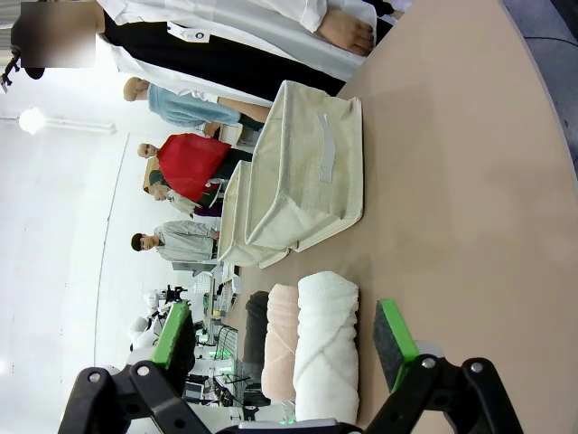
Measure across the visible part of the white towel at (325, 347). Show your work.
Actual size ≈ 7.9 cm
Opposite edges: (296, 347), (355, 347)
Size in the image = 355 − 296 = 59 px
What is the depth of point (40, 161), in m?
3.897
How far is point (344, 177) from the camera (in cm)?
48.2
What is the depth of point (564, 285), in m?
0.173
